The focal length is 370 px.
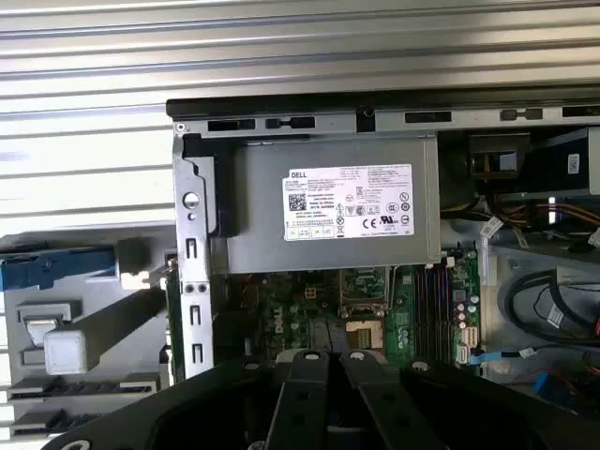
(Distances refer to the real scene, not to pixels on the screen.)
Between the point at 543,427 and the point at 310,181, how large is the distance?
0.165m

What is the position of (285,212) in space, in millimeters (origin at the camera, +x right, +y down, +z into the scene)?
(-9, -10, 222)

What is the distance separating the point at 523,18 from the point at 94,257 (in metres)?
0.465

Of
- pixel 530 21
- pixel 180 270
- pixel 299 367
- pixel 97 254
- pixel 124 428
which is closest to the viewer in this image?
pixel 124 428

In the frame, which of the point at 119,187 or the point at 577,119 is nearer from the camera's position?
the point at 577,119

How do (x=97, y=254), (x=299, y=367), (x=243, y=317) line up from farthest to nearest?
(x=97, y=254), (x=243, y=317), (x=299, y=367)

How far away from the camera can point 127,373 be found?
0.376 meters

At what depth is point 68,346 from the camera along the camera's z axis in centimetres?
23.7

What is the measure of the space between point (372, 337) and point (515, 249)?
155 millimetres

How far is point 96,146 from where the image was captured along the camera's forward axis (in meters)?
0.373

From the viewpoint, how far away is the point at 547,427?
0.265 ft

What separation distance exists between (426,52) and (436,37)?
17 millimetres

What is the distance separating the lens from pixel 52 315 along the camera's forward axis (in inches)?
14.32

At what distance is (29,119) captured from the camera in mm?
372

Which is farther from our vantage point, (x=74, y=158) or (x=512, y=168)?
(x=74, y=158)

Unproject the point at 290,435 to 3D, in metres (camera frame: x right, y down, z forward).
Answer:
(-0.002, 0.043, 0.077)

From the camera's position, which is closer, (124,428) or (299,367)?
(124,428)

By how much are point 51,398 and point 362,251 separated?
0.362m

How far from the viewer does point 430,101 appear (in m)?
0.208

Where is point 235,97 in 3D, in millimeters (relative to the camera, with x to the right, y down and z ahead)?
(-37, -74, 209)

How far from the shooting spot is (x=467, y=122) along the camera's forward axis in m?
0.211

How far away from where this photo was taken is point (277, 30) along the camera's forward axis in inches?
14.49

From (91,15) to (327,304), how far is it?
37.3 cm
